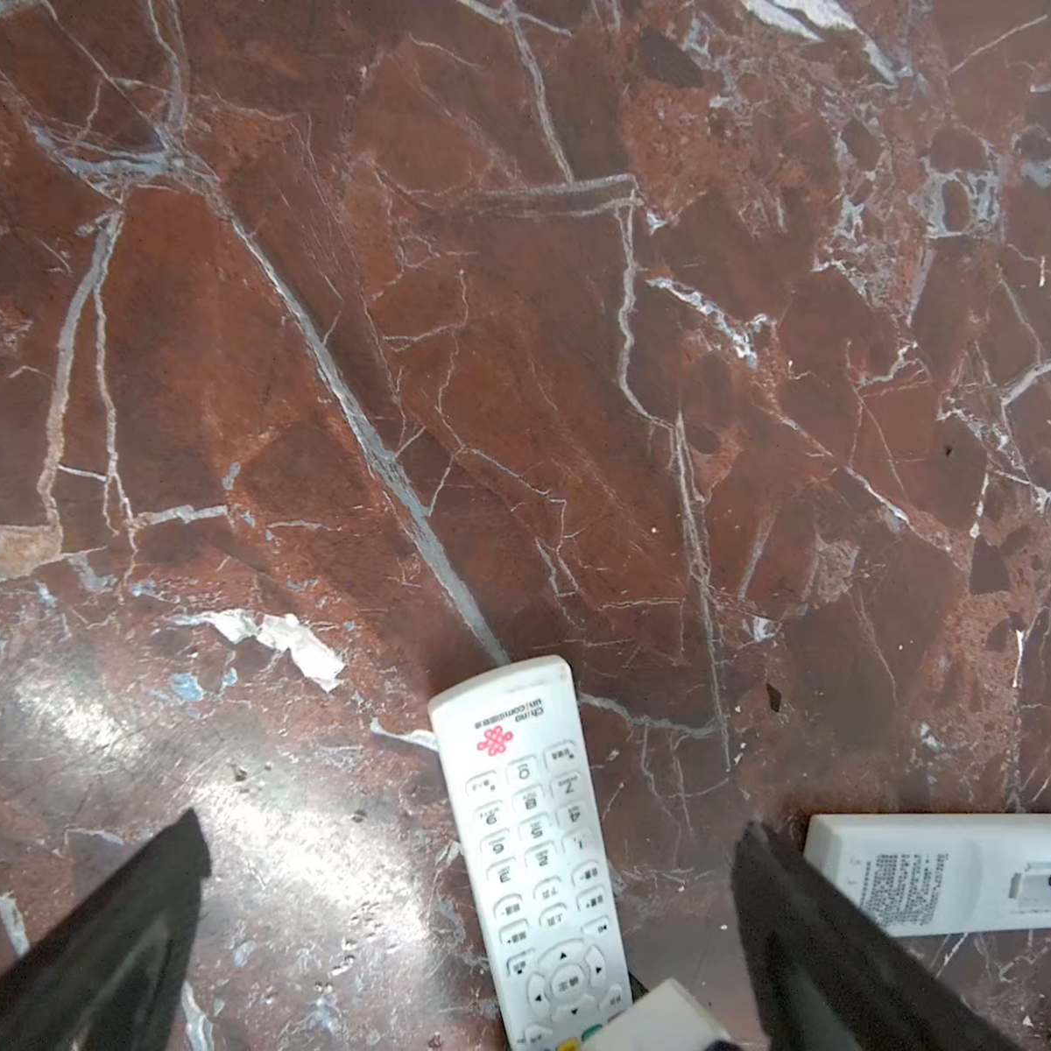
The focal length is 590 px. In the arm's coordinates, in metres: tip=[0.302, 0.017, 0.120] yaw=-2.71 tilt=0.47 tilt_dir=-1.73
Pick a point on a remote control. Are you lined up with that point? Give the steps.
Remote control: pixel (506, 720)
Going straight down, the gripper lands at: (369, 655)
Offset right in the image ≈ 0.044 m
Offset up in the image ≈ -0.020 m
Image right, in the arm's axes = (cos(yaw), sin(yaw)) = (cos(-2.71), sin(-2.71)) = (-0.908, -0.418)
Image up, in the arm's axes = (-sin(yaw), cos(yaw)) = (0.418, -0.908)
Move = offset right · image right + offset up · image up = 0.044 · (-0.908, -0.418) + (-0.020) · (0.418, -0.908) = (-0.048, 0.000) m
Goal = tip + move = (0.302, 0.017) + (-0.048, 0.000) = (0.254, 0.017) m
Length of the move = √((-0.048)² + 0.000²) = 0.048 m
Lined up (within 0.02 m)? 0.048 ≥ 0.02, so no
